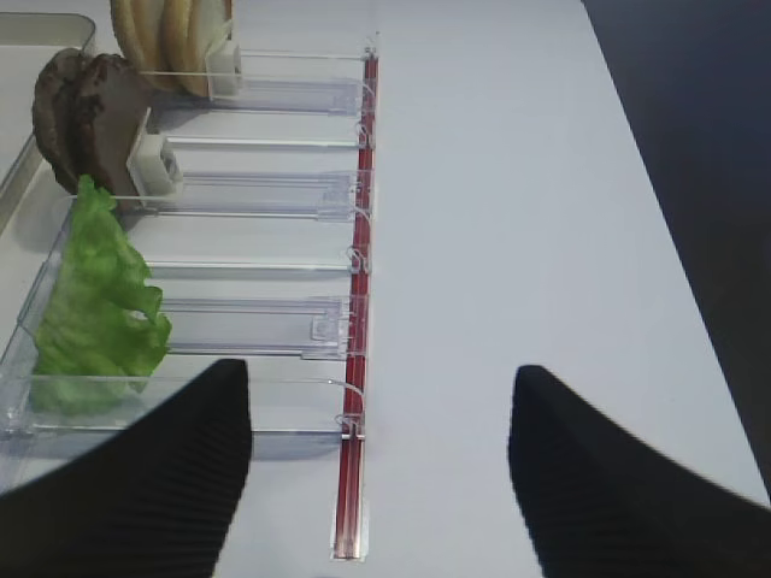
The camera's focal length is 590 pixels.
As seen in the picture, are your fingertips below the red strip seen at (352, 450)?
no
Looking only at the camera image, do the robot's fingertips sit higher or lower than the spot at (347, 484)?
higher
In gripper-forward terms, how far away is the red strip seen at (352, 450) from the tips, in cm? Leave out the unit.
13.6
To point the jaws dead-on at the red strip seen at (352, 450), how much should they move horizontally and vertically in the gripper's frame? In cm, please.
left 1.7 and down 12.4
